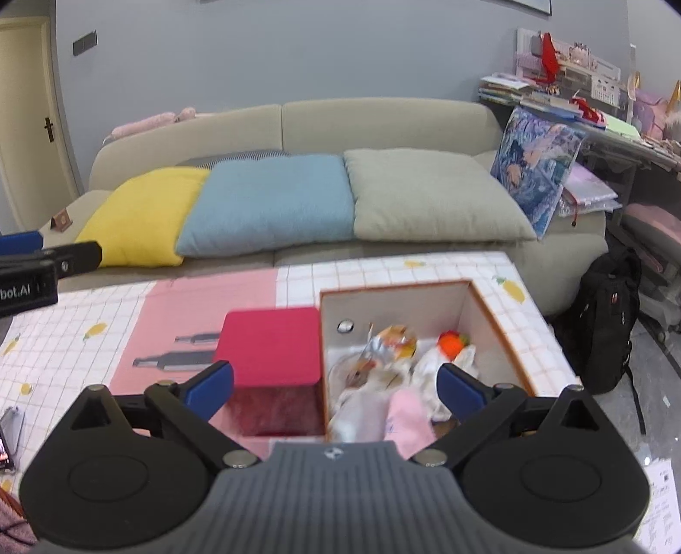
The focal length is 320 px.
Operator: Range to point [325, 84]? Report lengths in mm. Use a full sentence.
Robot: In camera coordinates, point [325, 84] has a depth of 1278mm.
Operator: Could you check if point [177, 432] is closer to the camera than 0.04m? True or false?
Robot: false
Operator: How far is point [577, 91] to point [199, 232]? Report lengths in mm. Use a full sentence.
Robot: Point [577, 91] and point [199, 232] sit about 1736mm from each other.
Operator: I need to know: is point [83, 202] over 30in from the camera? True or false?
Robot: true
